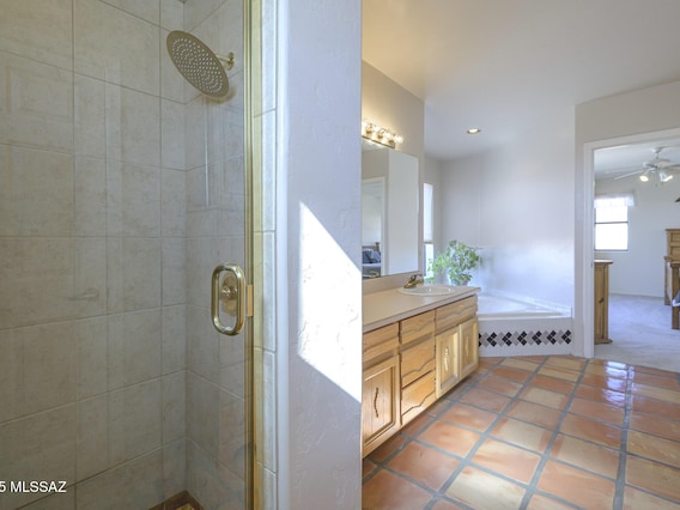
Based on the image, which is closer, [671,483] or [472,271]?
[671,483]

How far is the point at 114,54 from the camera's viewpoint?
126 cm

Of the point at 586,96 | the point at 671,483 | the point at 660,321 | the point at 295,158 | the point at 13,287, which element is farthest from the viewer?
the point at 660,321

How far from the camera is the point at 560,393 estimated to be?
2.58m

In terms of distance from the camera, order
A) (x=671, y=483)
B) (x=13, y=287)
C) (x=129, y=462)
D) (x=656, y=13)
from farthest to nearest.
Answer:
(x=656, y=13) → (x=671, y=483) → (x=129, y=462) → (x=13, y=287)

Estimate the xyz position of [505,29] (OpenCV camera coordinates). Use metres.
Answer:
(1.10, -1.49, 2.19)

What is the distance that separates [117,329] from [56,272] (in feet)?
0.97

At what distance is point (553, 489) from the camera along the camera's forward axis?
158 cm

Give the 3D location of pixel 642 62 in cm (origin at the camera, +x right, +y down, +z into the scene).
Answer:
(238, -151, 259)

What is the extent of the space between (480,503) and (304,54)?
6.33ft

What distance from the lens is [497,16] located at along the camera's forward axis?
2061 millimetres

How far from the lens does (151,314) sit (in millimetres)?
1366

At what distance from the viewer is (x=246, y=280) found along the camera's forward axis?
3.09 feet

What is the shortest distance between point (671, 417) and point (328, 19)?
308cm

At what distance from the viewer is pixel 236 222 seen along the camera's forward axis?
100 centimetres

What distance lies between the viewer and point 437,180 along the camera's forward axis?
17.7ft

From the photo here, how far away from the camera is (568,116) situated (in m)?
3.54

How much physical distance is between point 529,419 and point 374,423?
118 cm

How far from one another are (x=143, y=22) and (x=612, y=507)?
2.81m

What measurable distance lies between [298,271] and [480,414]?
79.8 inches

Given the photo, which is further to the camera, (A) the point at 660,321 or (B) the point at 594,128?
(A) the point at 660,321

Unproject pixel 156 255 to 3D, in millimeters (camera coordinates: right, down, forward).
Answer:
(-748, 2, 1374)

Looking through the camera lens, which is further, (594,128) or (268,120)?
(594,128)
